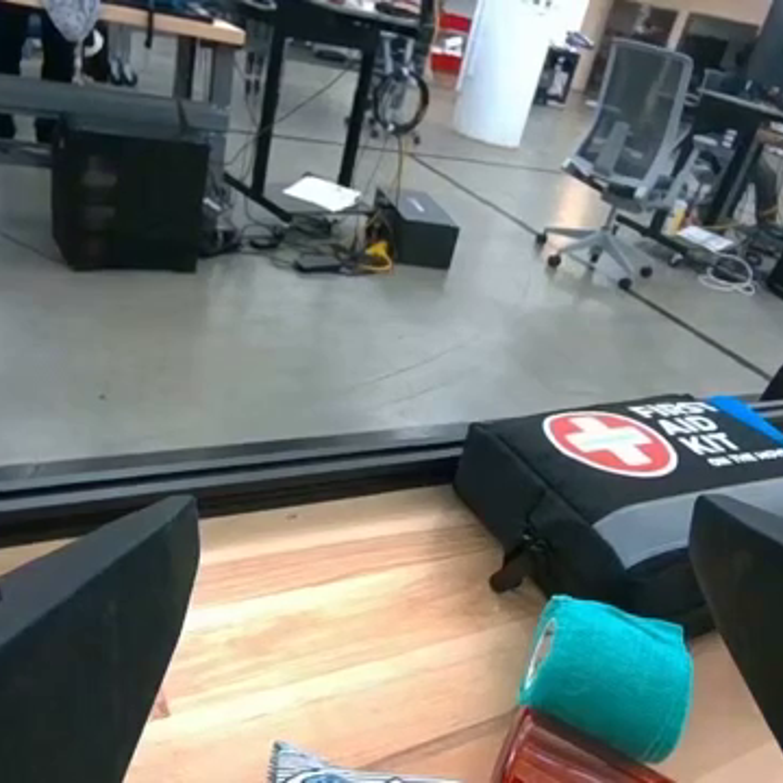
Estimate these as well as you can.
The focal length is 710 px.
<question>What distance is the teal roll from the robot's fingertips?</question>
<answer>My estimate: 17.7 centimetres.</answer>
